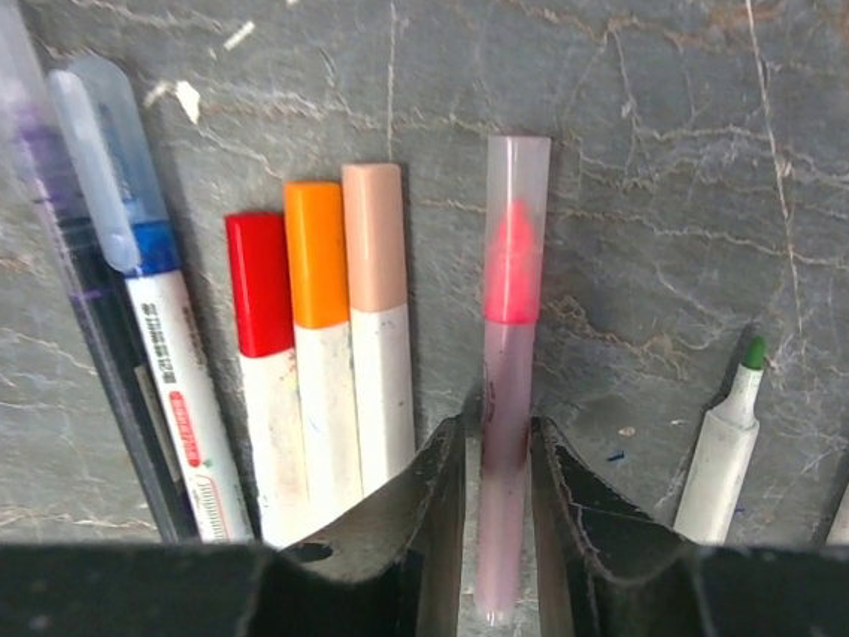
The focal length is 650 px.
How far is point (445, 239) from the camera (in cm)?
14.3
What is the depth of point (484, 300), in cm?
14.1
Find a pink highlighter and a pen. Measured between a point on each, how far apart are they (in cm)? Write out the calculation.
Pink highlighter: pixel (515, 152), depth ≈ 12.8 cm
Pen: pixel (93, 100), depth ≈ 12.4 cm
Gap in the image plane ≈ 8.3 cm
Depth gap = 12.8 − 12.4 = 0.4 cm
Total distance = √(gap in the image plane² + depth gap²) = √(8.3² + 0.4²) = 8.3 cm
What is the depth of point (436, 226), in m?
0.142
